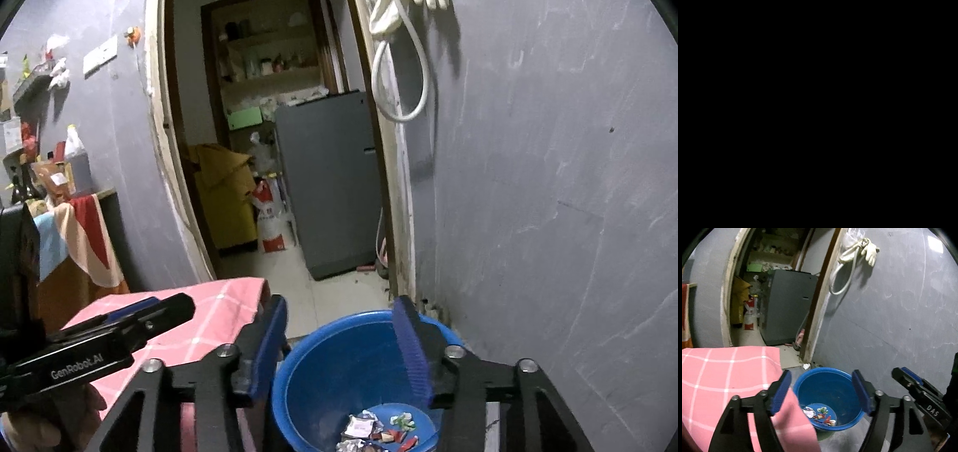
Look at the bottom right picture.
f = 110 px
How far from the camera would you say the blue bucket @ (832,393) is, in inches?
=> 19.3
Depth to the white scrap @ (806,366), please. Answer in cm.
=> 101.4
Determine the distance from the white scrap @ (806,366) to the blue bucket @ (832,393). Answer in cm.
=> 55.9
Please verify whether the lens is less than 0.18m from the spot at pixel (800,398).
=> No.
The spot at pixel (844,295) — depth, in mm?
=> 759
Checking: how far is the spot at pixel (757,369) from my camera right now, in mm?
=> 226
